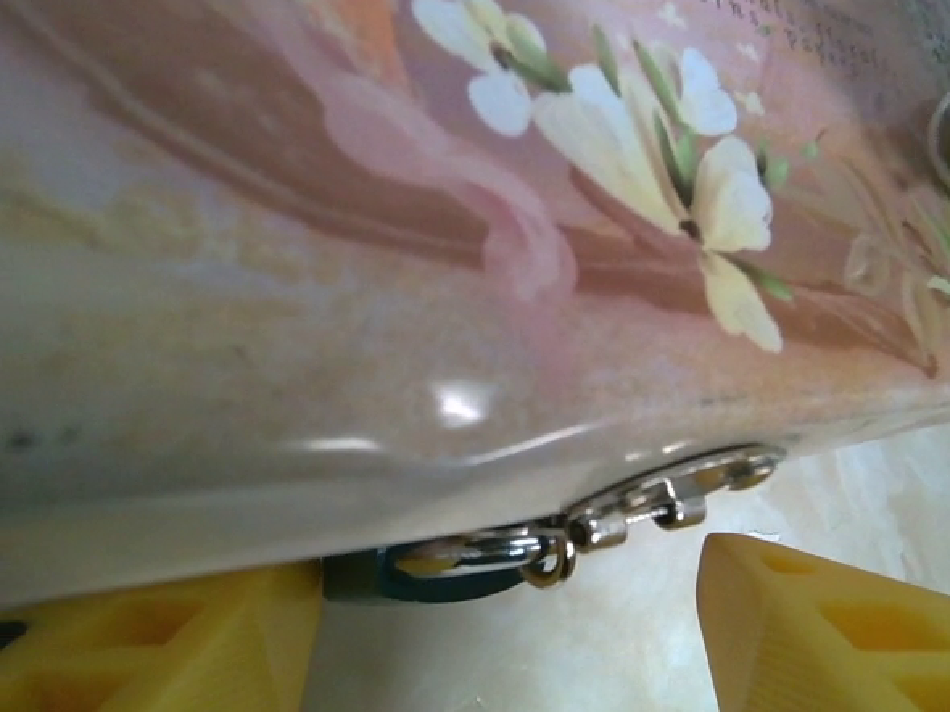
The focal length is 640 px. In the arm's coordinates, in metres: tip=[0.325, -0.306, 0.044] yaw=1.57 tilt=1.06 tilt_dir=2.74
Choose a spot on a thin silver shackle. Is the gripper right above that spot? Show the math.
Thin silver shackle: pixel (491, 546)
Spot straight below the gripper: (510, 563)
Error right in the picture ~ -0.009 m
Error up in the picture ~ 0.001 m
Picture right, in the arm's axes = (cos(yaw), sin(yaw)) = (cos(1.57), sin(1.57)) = (0.001, 1.000)
Picture up, in the arm's axes = (-sin(yaw), cos(yaw)) = (-1.000, 0.001)
Move = error right * picture right + error up * picture up = -0.009 * (0.001, 1.000) + 0.001 * (-1.000, 0.001) = (-0.001, -0.009) m
New position = tip + move = (0.325, -0.306) + (-0.001, -0.009) = (0.324, -0.315) m
Distance to move = sqrt((-0.001)**2 + (-0.009)**2) = 0.009 m
Lined up (within 0.02 m)? 0.009 < 0.02, so yes
